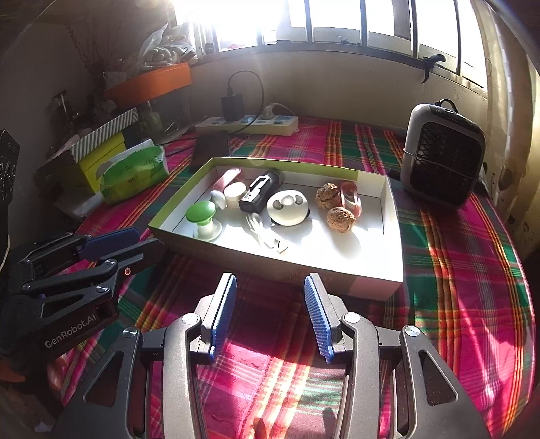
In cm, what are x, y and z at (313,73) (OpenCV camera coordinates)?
(11.5, -39.4, 41.9)

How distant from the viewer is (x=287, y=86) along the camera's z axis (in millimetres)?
466

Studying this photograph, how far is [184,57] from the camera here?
1.370 ft

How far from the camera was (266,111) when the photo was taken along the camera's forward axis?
16.77 inches

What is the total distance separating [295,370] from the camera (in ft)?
0.404

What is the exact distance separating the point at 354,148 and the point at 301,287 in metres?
0.307

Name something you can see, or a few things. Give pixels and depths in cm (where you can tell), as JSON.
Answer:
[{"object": "white disc", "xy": [288, 208], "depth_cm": 21.7}, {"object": "white plastic fork", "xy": [260, 231], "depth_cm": 21.9}, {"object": "small grey heater", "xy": [442, 152]}]

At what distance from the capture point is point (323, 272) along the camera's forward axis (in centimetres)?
14.4

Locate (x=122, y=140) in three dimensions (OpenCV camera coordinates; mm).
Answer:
(-367, -215, 396)

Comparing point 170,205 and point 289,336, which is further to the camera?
point 170,205

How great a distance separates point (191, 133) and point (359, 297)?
1.810 feet

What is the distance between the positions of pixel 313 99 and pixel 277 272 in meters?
0.497

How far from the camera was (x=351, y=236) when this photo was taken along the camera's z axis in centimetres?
20.4

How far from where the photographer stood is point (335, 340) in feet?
0.231

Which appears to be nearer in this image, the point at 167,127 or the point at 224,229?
the point at 224,229

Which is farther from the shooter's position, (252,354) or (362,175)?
(362,175)

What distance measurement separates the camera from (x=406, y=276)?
163 mm

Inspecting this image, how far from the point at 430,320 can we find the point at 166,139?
65.7cm
